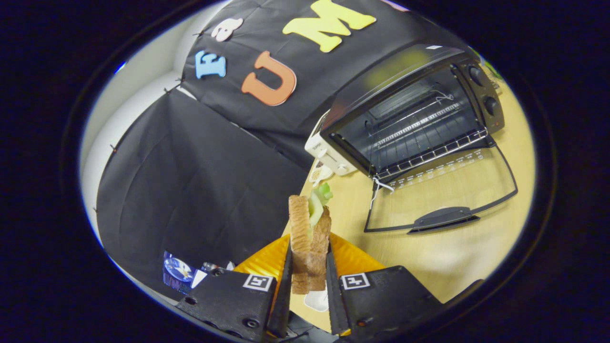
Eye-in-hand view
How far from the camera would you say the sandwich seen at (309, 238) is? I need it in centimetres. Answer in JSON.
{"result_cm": 10.9}
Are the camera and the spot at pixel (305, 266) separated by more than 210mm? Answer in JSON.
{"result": false}
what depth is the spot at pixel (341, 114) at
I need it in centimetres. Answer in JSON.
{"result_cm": 22.8}
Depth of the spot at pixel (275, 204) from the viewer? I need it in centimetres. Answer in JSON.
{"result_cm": 82.9}
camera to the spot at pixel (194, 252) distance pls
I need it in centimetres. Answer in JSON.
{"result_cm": 52.9}
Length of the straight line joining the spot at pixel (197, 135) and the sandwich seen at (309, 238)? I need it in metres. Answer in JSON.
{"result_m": 0.958}
